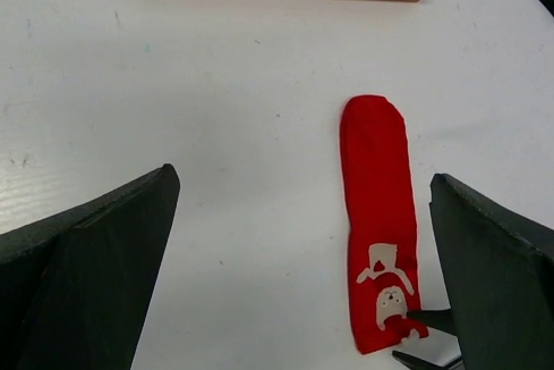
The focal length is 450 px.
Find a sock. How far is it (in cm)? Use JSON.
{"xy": [373, 139], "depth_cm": 46.4}
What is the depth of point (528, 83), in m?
0.64
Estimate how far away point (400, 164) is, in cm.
47.7
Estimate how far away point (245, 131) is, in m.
0.41
